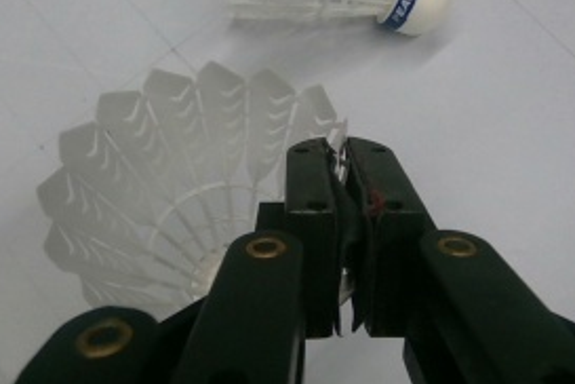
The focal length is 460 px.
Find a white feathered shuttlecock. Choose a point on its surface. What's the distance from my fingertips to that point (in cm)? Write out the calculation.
Where the fingertips would meet: pixel (332, 187), depth ≈ 10.8 cm
White feathered shuttlecock: pixel (167, 176), depth ≈ 16.3 cm
Ahead = object depth − fingertip depth = 16.3 − 10.8 = 5.5 cm
Right of the fingertips ≈ -5.6 cm
Down from the fingertips ≈ -0.6 cm
Total distance = √(ahead² + right² + down²) = √(5.5² + (-5.6)² + (-0.6)²) = 7.9 cm
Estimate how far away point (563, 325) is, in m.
0.061
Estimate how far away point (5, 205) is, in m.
0.159
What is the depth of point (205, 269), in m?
0.164
